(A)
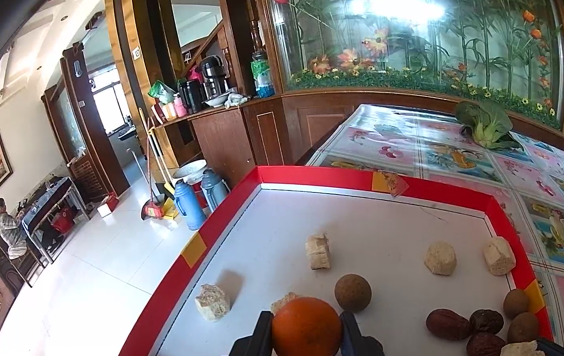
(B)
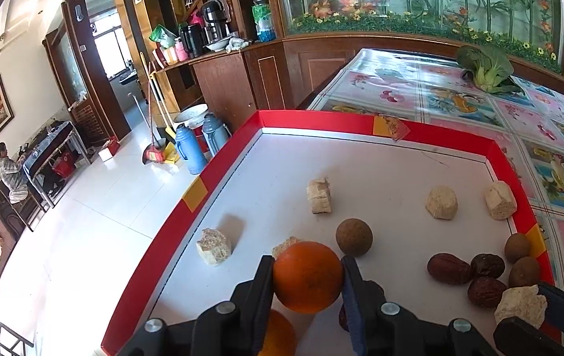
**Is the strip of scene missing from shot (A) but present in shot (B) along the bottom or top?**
bottom

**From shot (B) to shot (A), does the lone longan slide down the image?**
yes

